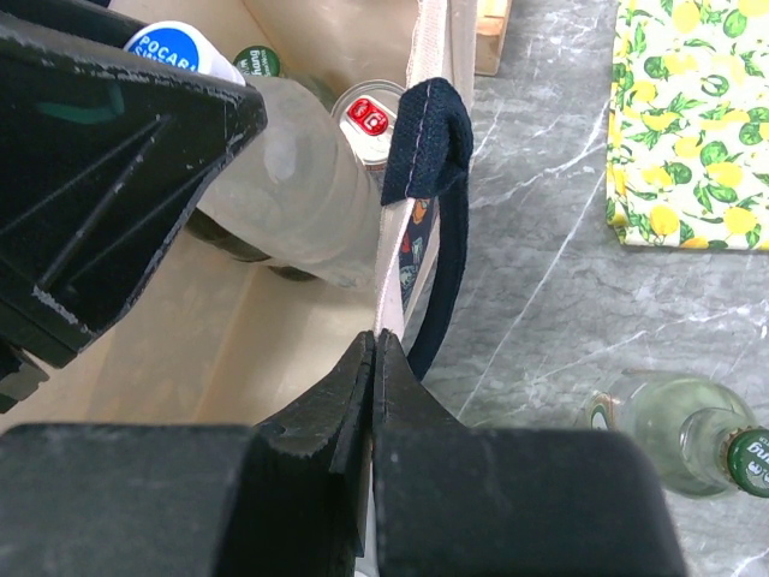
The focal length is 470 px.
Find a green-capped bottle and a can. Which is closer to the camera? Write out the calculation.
Green-capped bottle: pixel (705, 444), depth ≈ 20.5 cm
Can: pixel (364, 111), depth ≈ 26.9 cm
Comparison: 20.5 < 26.9
Closer to the camera: green-capped bottle
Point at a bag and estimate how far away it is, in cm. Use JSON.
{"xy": [222, 341], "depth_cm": 39.0}
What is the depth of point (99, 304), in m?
0.11
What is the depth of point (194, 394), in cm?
37.7
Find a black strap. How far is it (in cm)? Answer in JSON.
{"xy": [430, 150], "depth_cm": 13.6}
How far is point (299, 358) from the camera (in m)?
0.39
